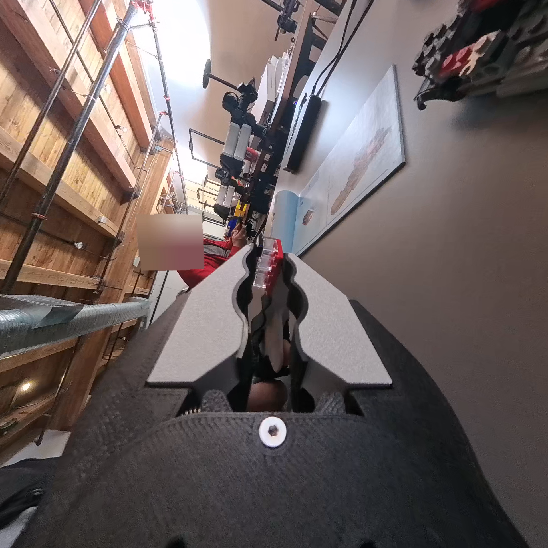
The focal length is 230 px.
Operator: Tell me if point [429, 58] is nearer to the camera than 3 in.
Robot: No
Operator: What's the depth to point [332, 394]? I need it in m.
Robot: 0.061
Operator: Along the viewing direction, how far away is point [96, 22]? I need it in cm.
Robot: 310.8
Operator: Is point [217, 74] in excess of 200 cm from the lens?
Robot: Yes
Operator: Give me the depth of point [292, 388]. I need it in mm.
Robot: 220
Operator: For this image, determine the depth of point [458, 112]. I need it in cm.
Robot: 13.1
